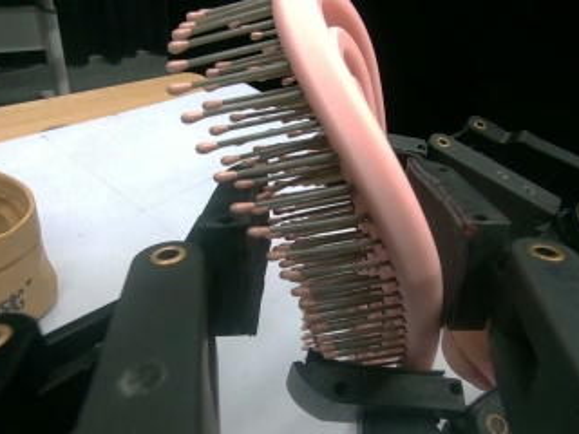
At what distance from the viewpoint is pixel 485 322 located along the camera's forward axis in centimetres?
8.3

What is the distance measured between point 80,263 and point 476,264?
282mm

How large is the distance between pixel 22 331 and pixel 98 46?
240.9 cm

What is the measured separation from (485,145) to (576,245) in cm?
4.8

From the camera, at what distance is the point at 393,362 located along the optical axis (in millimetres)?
90

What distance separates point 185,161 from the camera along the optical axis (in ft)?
1.334

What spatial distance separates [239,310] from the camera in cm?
8.5

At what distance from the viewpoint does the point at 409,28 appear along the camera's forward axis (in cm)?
93.9

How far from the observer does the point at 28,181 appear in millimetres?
342

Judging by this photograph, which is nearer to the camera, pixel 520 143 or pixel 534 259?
pixel 534 259

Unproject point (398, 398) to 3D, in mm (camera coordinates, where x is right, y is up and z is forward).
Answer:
(24, -39, 82)

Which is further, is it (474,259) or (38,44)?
(38,44)

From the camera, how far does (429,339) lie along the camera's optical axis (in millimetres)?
83

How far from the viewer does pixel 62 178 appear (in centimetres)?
35.4

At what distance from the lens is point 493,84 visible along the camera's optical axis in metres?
0.864

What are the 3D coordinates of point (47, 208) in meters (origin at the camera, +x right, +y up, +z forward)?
(-0.191, 0.006, 0.322)

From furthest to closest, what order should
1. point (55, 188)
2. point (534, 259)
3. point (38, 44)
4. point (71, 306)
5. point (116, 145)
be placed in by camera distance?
1. point (38, 44)
2. point (116, 145)
3. point (55, 188)
4. point (71, 306)
5. point (534, 259)

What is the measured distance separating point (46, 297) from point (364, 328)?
0.225 m

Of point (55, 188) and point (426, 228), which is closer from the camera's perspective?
point (426, 228)

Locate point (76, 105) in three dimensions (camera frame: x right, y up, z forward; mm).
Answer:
(-252, 132, 481)

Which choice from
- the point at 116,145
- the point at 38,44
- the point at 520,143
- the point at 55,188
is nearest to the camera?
the point at 520,143

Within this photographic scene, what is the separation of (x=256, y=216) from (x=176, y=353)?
39 mm

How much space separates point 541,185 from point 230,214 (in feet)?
0.388
